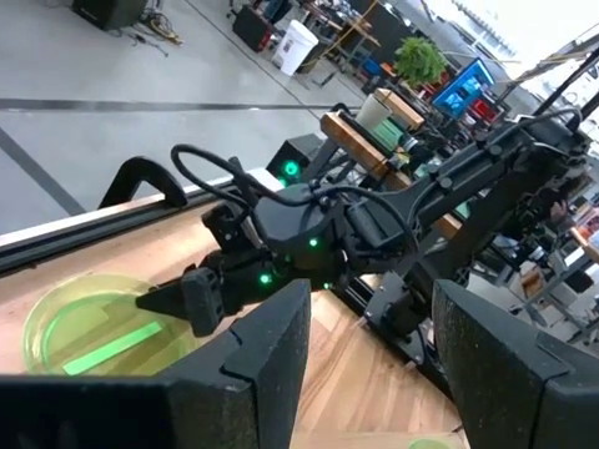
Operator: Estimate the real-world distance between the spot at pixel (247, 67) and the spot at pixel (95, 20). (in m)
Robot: 1.859 meters
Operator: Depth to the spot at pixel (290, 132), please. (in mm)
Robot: 3987 millimeters
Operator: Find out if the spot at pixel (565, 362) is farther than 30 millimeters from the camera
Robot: Yes
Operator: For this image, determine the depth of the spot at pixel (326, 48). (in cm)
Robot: 530.1 centimeters
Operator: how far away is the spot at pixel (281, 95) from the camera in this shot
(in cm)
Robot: 476.4 centimeters
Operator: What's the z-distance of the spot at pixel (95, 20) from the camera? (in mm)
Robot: 3122 millimeters
